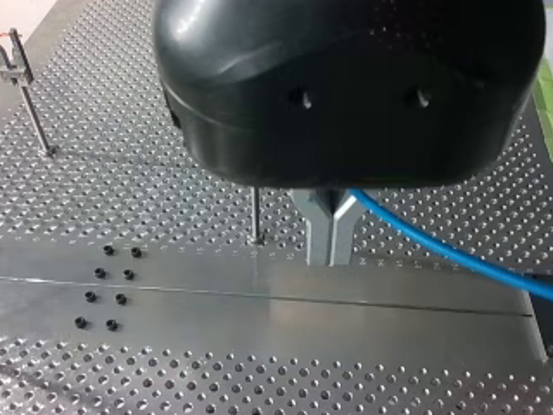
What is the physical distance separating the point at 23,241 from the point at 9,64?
19.6cm

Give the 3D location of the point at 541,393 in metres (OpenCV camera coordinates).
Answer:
(0.240, 0.168, 0.470)

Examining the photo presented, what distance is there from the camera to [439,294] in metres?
0.54

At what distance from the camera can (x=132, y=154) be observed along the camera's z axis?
0.69m

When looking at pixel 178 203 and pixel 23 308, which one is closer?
pixel 23 308

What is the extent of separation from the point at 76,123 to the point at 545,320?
2.042 ft

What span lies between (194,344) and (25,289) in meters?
0.19

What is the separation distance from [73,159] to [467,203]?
49.5 centimetres

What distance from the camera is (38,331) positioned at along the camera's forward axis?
0.51 meters

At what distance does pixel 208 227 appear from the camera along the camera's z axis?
604mm

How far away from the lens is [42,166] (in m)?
0.67

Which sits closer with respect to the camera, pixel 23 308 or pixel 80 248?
pixel 23 308

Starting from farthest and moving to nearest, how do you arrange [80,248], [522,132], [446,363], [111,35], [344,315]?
[111,35]
[522,132]
[80,248]
[344,315]
[446,363]

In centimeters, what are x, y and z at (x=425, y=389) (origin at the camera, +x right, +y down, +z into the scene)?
(13.6, 16.6, 47.3)

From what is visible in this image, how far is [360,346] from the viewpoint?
50.1cm

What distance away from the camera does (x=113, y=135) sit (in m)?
0.71

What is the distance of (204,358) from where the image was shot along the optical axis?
492mm

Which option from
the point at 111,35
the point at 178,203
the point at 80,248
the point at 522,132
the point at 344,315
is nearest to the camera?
the point at 344,315

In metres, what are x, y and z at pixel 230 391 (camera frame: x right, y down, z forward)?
(-0.041, 0.165, 0.470)

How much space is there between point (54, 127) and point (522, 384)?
0.64 meters

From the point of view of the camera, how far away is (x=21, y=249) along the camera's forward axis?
58.0 centimetres

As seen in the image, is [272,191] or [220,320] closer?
[220,320]

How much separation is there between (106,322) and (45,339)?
5.7 cm
